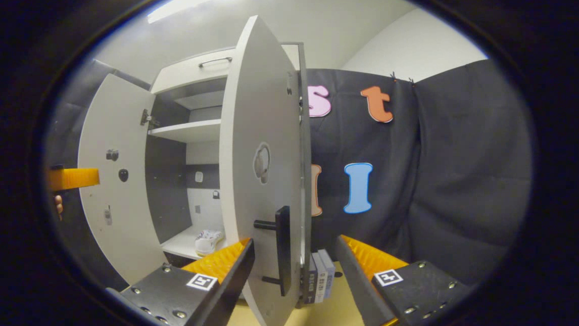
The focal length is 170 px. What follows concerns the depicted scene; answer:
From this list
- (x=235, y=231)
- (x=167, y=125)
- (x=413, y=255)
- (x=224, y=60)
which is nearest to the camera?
(x=235, y=231)

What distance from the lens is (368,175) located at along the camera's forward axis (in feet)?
2.605

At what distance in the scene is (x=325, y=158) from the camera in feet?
2.775

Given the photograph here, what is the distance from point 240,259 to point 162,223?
549 mm

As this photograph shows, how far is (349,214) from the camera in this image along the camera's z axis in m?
0.817

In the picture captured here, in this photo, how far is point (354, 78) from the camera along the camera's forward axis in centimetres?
82.6

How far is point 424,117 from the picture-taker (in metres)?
0.655

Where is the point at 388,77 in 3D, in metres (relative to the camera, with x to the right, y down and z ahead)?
(0.647, -0.660, 0.774)

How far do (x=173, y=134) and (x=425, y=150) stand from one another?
3.841ft

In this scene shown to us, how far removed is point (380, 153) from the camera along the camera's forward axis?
2.566 feet

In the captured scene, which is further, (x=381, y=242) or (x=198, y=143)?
(x=381, y=242)

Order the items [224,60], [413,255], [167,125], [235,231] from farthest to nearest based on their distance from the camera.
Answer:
1. [413,255]
2. [167,125]
3. [224,60]
4. [235,231]

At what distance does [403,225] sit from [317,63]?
7.887 feet

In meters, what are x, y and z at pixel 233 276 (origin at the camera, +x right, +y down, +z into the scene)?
(-0.037, 0.082, 0.075)

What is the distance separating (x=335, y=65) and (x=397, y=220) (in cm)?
234.2

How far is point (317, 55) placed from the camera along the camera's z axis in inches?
67.23

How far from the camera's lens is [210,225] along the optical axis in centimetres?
62.5

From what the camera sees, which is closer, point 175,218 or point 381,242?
point 175,218

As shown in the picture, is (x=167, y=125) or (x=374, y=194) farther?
(x=374, y=194)

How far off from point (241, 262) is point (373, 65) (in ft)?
6.068

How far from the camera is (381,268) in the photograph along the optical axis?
72 mm

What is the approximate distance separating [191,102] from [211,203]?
508 millimetres

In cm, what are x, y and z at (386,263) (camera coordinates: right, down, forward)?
(6.9, 7.8, 7.7)
